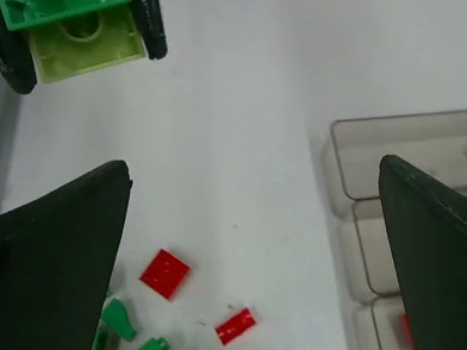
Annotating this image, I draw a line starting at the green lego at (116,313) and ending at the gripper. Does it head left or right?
Right.
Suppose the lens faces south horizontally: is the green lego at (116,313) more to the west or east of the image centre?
East.
